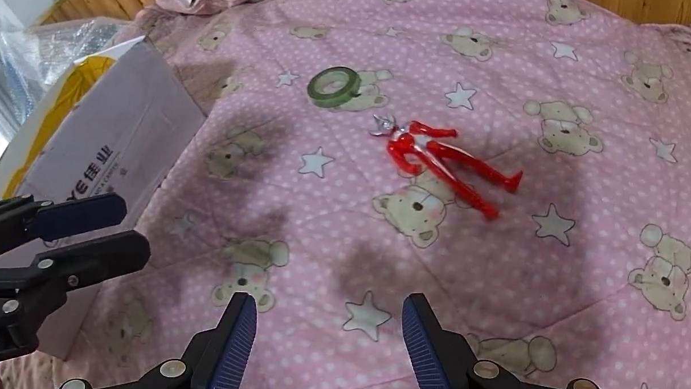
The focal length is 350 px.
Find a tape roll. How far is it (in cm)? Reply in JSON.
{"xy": [335, 85], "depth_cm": 31.0}
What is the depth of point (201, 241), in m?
0.271
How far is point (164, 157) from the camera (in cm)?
32.8
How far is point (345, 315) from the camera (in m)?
0.203
